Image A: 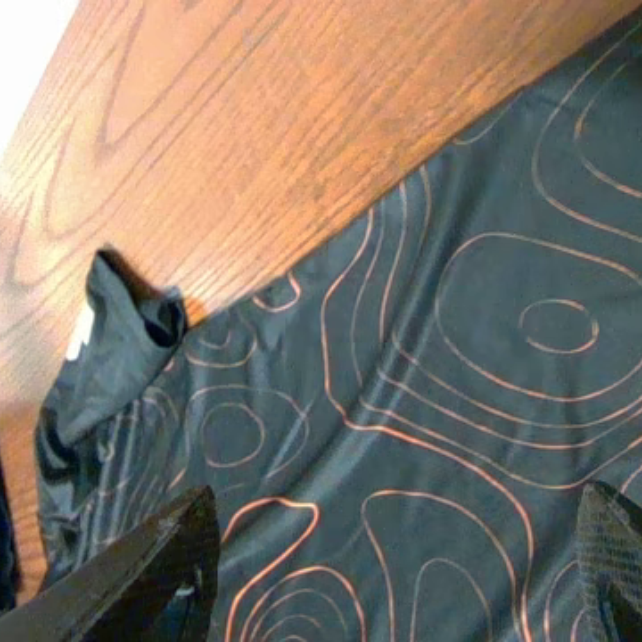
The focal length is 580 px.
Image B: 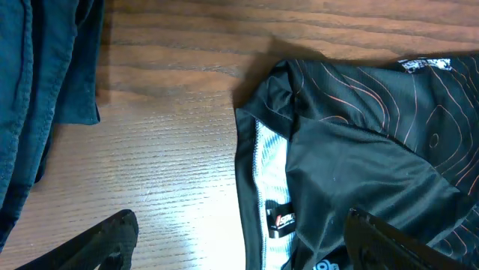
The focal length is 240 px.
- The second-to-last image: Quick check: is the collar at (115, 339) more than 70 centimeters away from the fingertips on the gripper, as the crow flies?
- Nope.
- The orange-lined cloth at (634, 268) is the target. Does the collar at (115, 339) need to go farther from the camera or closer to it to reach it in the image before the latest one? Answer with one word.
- Closer.
